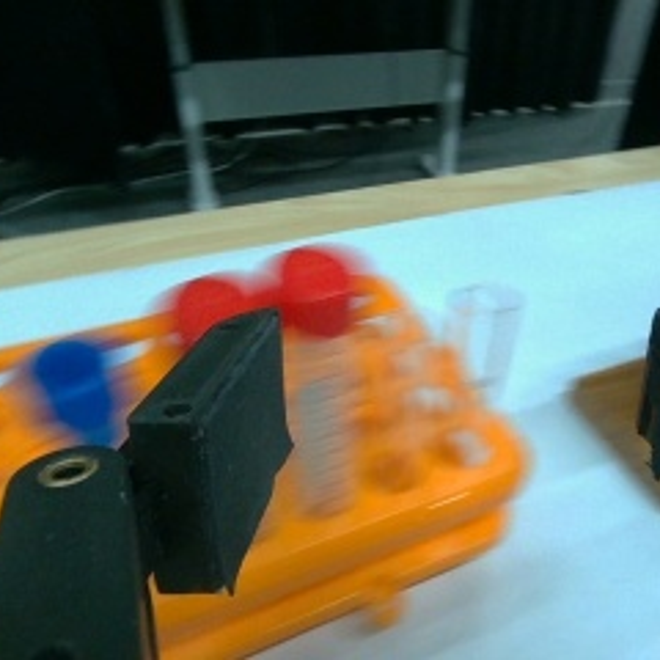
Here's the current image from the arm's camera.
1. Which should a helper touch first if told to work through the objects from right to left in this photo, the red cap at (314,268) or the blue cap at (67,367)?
The red cap
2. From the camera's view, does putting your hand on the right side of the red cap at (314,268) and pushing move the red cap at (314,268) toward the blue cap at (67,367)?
Yes
